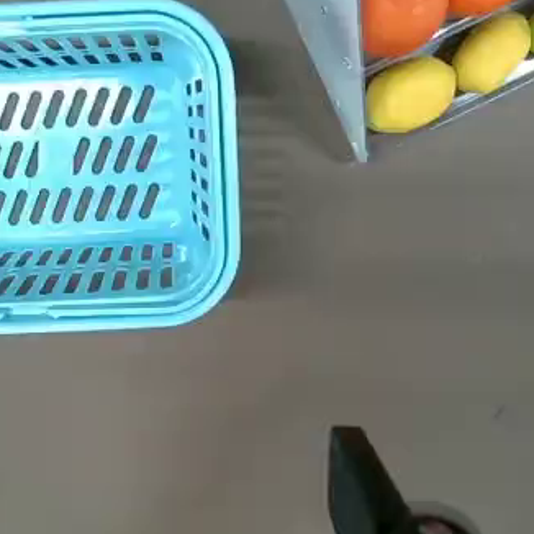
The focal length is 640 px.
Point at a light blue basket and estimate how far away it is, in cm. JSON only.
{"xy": [5, 12], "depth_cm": 43.3}
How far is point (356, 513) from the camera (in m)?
0.12
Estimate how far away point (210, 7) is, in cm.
59.9
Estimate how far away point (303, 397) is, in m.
0.67
